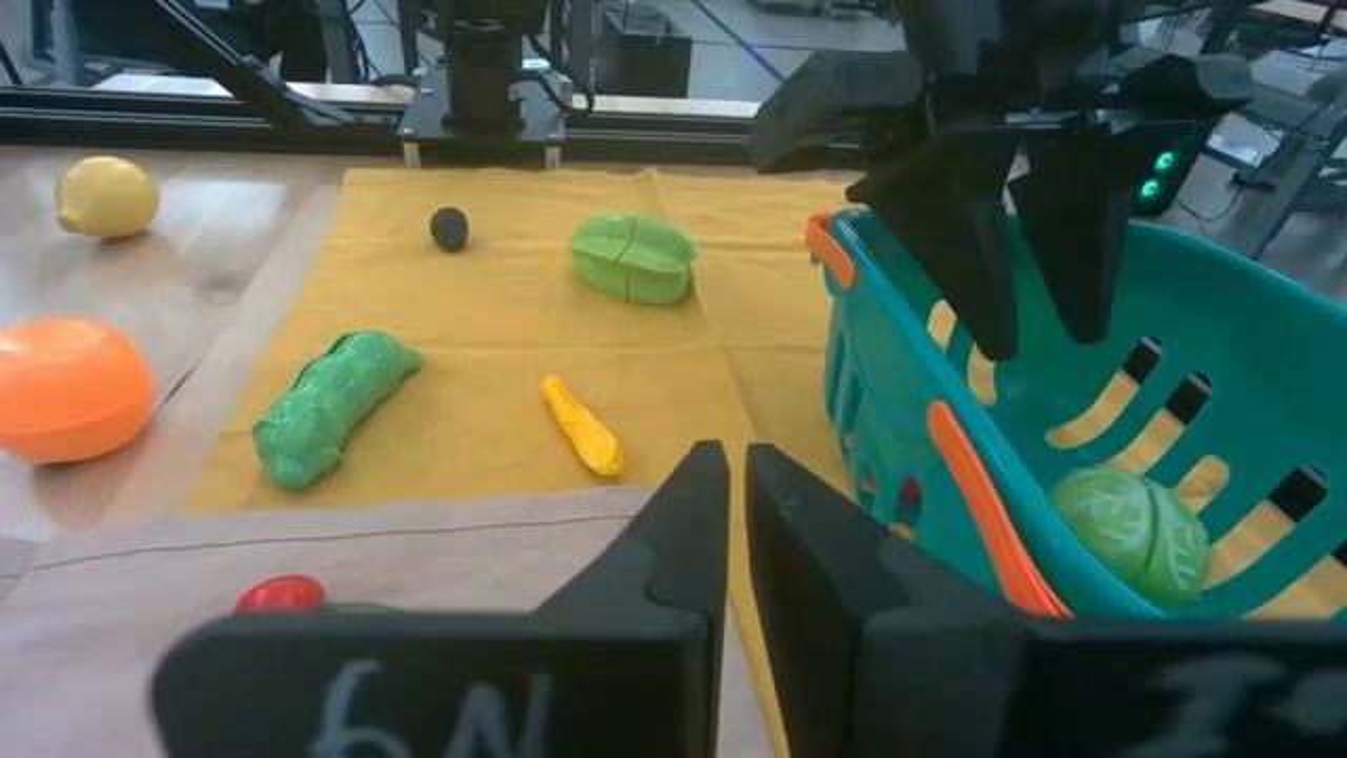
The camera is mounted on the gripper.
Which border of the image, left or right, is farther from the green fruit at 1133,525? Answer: left
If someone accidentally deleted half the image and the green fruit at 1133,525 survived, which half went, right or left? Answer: left
